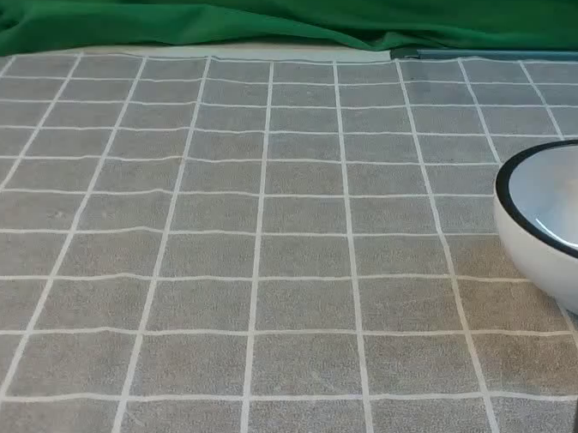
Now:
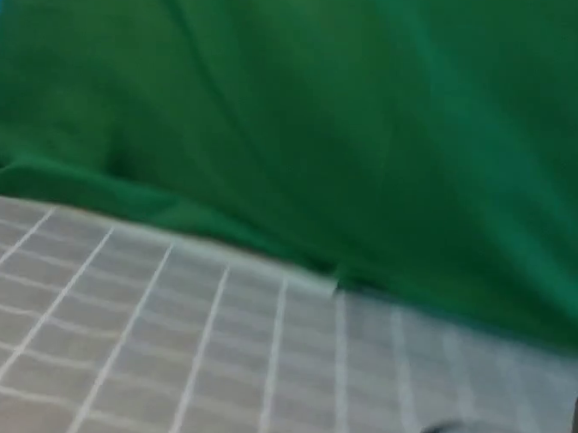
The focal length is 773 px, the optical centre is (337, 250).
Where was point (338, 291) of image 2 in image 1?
[393, 59]
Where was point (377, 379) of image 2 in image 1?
[454, 131]
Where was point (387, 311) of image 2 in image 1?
[449, 65]
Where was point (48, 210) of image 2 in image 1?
[77, 55]
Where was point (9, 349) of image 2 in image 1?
[78, 194]
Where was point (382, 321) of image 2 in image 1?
[447, 74]
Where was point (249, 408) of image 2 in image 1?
[328, 188]
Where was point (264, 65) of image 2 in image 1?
out of view
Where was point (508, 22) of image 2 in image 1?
out of view
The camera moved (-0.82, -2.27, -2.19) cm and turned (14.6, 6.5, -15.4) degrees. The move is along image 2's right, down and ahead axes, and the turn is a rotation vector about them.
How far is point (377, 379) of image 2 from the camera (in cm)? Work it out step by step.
Match in image 1: (454, 131)
Lens distortion: small
With the camera's turn undone = (454, 131) rotated by (-14.6, -6.5, 15.4) degrees = (367, 350)
Parallax in y = 350 − 379 = -29 px
Pixels from centre = 350 − 250 = 100 px
Depth = (focal length × move down − pixels from centre × move ahead) / parallax = (773 × (-2.27) − 100 × (-2.19)) / (-29) = (-1754.71 − (-219)) / (-29) = -1535.71 / (-29) = 53.0 cm
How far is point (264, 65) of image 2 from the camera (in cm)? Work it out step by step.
Match in image 1: out of view, so can't triangulate
Depth ≈ 61.2 cm
